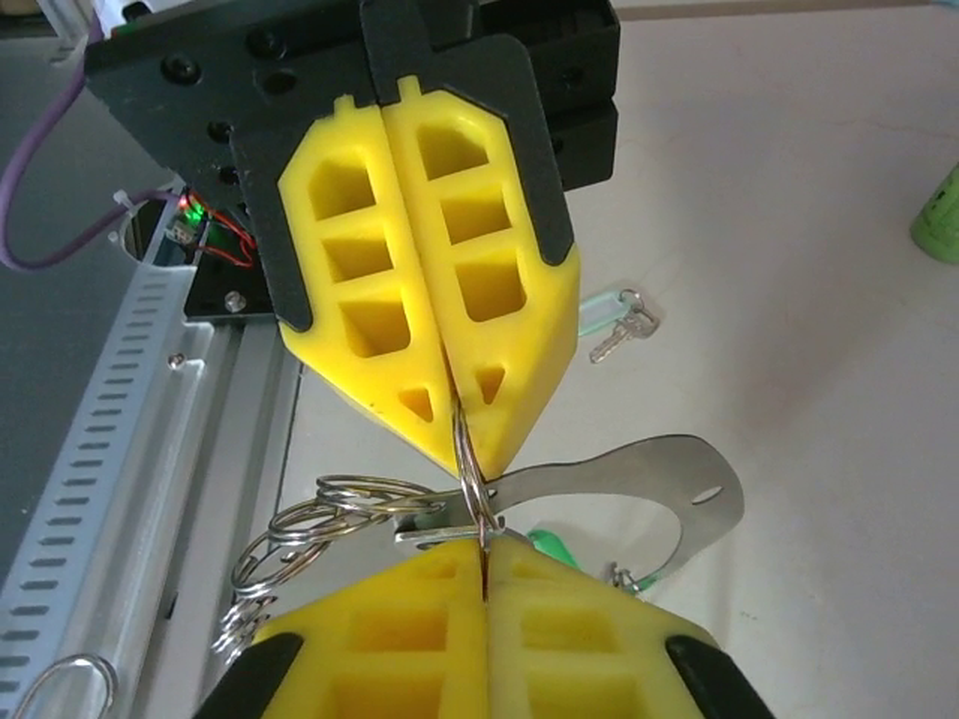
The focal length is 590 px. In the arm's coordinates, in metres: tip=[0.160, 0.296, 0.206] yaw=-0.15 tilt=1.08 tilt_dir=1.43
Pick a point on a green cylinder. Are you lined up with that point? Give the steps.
Green cylinder: pixel (937, 223)
Going straight down, the gripper lands at: (490, 694)
Gap right in the image ≈ 0.287 m
Gap up in the image ≈ 0.260 m
Image right, in the arm's axes = (cos(yaw), sin(yaw)) = (cos(-0.15), sin(-0.15)) = (0.989, -0.149)
Image up, in the arm's axes = (-sin(yaw), cos(yaw)) = (0.149, 0.989)
Move = gap right × image right + gap up × image up = 0.287 × (0.989, -0.149) + 0.260 × (0.149, 0.989) = (0.323, 0.214) m
New position = tip + move = (0.160, 0.296) + (0.323, 0.214) = (0.483, 0.510) m
Length of the move = √(0.323² + 0.214²) = 0.387 m
Lined up (within 0.02 m)? 0.387 ≥ 0.02, so no
